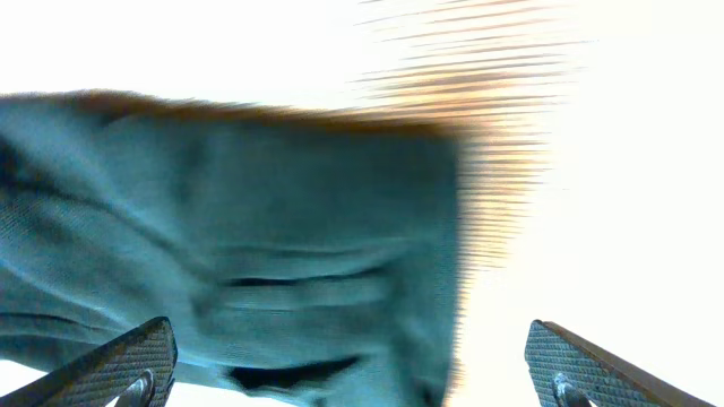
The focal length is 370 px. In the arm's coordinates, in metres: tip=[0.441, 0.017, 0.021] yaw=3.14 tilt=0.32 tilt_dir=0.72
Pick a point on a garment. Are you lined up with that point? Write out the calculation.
Garment: pixel (257, 230)
Spot straight below the gripper: (370, 294)
Gap right in the image ≈ -0.029 m
Gap up in the image ≈ 0.022 m
Image right, in the arm's axes = (cos(yaw), sin(yaw)) = (cos(3.14), sin(3.14)) = (-1.000, 0.002)
Image up, in the arm's axes = (-sin(yaw), cos(yaw)) = (-0.002, -1.000)
Move = gap right · image right + gap up · image up = -0.029 · (-1.000, 0.002) + 0.022 · (-0.002, -1.000) = (0.029, -0.022) m
Target = tip + move = (0.441, 0.017) + (0.029, -0.022) = (0.470, -0.005) m
Distance to move = √(0.029² + (-0.022)²) = 0.036 m
Lined up (within 0.02 m)? 0.036 ≥ 0.02, so no
